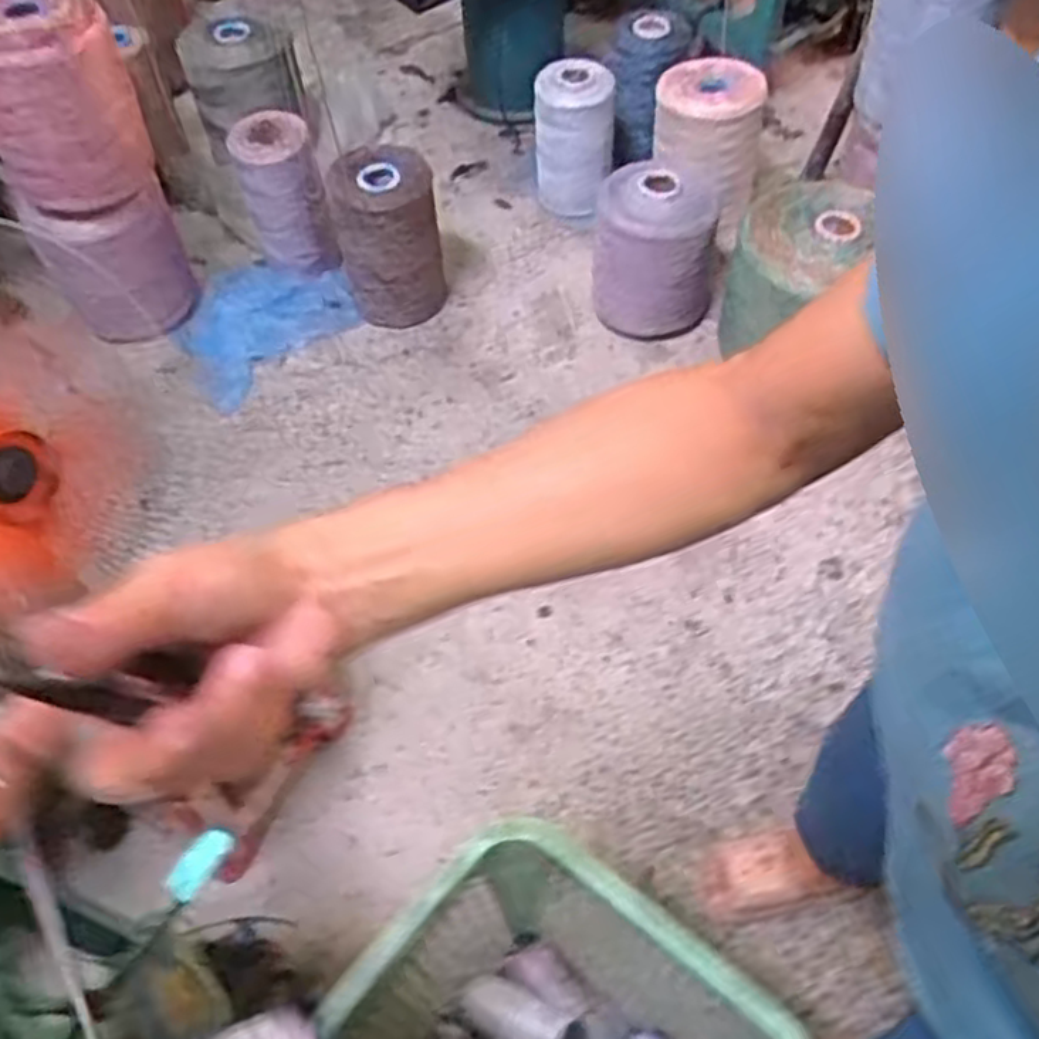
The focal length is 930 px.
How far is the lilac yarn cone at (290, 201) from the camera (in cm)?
175.2
